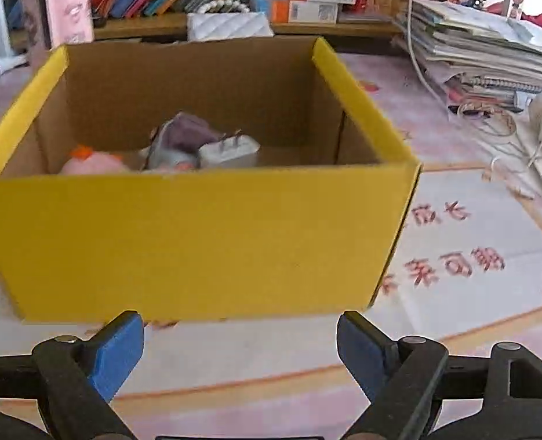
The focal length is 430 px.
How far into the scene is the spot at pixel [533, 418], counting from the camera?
2.3 in, roughly.

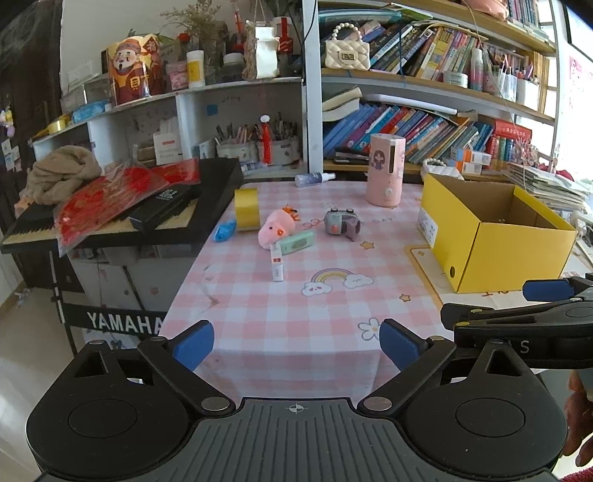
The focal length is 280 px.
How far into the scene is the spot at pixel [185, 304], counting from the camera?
14.3 in, roughly.

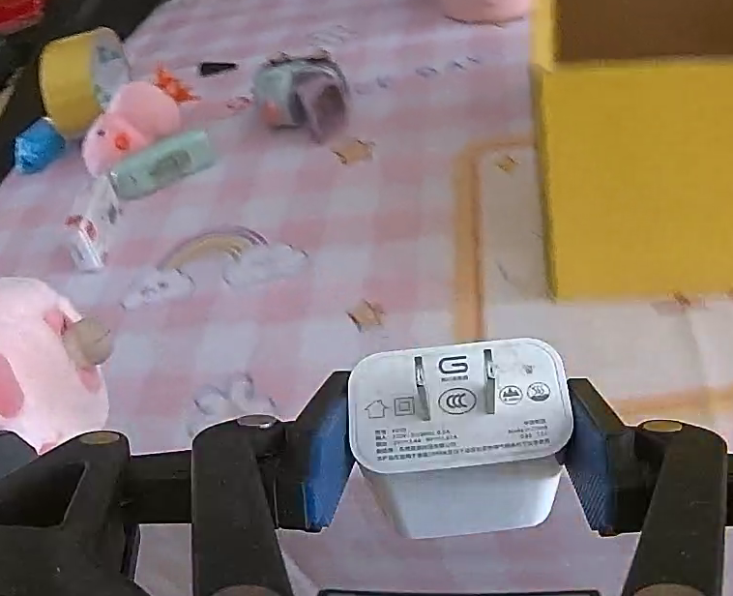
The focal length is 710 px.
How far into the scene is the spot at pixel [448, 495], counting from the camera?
5.0 in, roughly.

